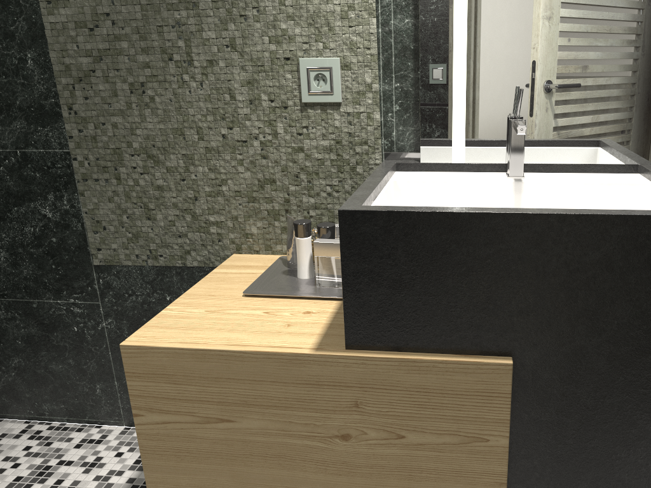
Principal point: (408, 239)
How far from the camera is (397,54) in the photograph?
163 cm

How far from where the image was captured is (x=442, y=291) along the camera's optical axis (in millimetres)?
1173

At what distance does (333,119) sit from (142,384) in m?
0.91

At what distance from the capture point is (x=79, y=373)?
2.11m

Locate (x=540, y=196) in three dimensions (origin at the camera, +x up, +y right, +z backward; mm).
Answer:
(121, 365, -1538)

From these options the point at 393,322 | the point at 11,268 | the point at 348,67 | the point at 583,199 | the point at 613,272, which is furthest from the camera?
the point at 11,268

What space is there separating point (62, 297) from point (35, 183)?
1.37 feet

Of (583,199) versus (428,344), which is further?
(583,199)

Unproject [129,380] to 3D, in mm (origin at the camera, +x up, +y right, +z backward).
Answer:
(-332, -657, -1306)

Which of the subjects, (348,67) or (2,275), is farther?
(2,275)

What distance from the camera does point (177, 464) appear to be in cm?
137

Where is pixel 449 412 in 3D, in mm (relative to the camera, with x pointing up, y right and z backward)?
(-384, 89, -1233)

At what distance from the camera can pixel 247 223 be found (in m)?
1.84

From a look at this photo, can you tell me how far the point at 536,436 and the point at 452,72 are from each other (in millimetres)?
991

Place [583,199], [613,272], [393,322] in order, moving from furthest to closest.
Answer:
[583,199] > [393,322] > [613,272]

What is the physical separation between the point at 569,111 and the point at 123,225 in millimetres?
1501

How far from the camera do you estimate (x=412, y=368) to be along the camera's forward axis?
121 centimetres

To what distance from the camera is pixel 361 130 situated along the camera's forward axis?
171 cm

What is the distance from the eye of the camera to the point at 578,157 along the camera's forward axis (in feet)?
5.30

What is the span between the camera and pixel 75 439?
2097 millimetres

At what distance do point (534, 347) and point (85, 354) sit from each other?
1.74 metres

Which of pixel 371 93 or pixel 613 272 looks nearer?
pixel 613 272

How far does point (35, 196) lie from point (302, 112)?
1.00m
